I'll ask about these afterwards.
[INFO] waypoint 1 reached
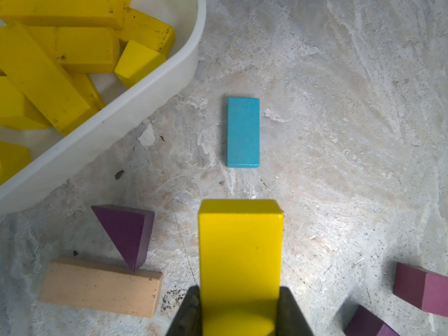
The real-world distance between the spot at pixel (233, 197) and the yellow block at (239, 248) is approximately 0.130 m.
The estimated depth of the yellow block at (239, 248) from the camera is 0.073 m.
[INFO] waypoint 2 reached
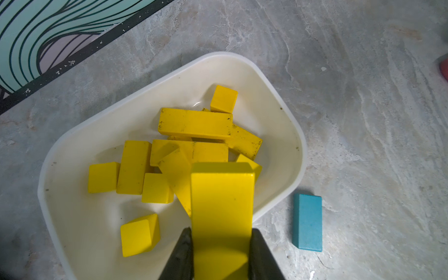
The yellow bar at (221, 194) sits 0.074 m from the camera.
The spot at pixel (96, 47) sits 0.261 m from the camera.
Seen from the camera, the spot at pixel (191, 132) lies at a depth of 0.201 m.
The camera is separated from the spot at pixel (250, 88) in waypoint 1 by 0.215 m.
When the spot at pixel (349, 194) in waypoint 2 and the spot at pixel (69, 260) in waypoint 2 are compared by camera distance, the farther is the spot at pixel (349, 194) in waypoint 2.
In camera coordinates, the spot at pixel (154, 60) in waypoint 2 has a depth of 0.254 m.
